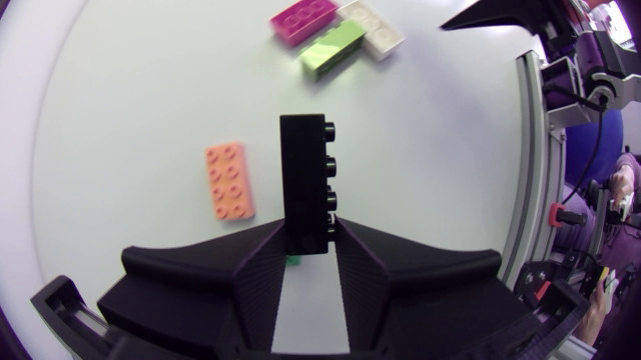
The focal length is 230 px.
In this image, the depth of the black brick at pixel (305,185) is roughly 11.3 centimeters.
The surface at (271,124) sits 19.8 centimeters from the camera.
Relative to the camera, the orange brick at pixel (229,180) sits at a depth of 17.6 centimeters.
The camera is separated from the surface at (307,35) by 19.5 centimeters.
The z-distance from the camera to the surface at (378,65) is 19.9 centimeters.
